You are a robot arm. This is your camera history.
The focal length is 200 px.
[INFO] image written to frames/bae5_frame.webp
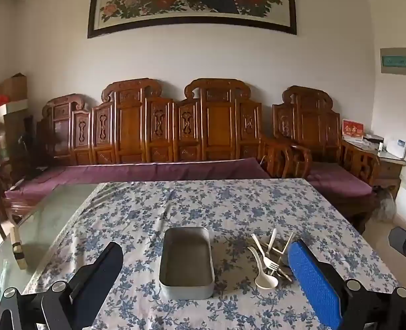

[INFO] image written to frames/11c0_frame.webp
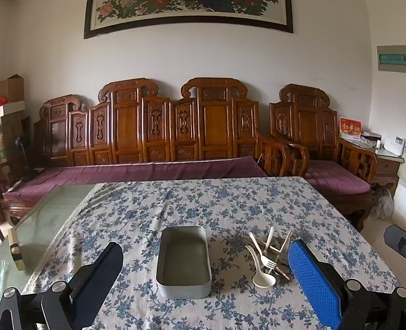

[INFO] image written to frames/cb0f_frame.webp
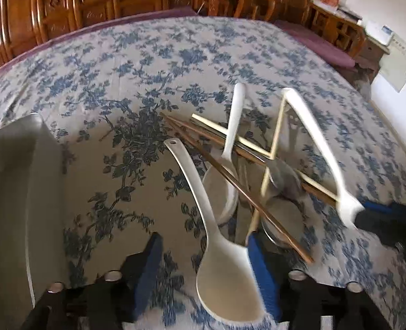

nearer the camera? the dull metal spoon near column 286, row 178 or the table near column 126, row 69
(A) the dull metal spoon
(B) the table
(A) the dull metal spoon
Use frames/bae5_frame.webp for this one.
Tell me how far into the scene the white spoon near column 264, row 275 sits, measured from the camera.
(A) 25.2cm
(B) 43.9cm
(B) 43.9cm
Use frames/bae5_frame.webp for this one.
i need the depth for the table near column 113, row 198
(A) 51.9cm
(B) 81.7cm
(B) 81.7cm
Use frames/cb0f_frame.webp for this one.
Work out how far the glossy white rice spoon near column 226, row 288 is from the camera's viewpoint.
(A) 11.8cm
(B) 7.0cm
(A) 11.8cm
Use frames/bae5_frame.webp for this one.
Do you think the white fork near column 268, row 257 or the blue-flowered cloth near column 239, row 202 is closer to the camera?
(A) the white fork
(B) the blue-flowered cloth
(A) the white fork
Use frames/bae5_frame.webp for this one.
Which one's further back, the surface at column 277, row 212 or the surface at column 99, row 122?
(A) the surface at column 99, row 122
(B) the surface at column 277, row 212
(A) the surface at column 99, row 122
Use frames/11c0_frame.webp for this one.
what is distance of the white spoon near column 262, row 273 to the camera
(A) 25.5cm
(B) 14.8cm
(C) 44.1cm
(C) 44.1cm
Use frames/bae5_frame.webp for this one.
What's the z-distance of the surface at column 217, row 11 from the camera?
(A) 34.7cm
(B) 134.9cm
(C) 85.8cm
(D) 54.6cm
(B) 134.9cm
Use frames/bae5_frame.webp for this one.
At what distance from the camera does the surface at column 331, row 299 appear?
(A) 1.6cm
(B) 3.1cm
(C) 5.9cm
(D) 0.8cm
(C) 5.9cm
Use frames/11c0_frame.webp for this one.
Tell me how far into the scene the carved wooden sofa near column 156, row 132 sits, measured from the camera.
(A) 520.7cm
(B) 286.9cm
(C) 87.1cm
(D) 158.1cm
(D) 158.1cm
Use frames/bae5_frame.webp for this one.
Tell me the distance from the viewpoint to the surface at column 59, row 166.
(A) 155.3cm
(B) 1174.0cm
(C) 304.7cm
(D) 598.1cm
(A) 155.3cm
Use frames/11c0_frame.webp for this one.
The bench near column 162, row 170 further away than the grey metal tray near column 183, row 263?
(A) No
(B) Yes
(B) Yes
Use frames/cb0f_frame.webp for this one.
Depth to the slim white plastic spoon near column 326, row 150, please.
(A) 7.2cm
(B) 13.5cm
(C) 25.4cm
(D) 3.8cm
(B) 13.5cm
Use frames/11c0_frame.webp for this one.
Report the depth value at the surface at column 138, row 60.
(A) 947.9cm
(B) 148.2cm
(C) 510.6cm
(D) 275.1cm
(B) 148.2cm
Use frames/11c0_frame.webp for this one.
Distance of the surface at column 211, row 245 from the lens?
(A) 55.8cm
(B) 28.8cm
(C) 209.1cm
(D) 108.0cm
(A) 55.8cm
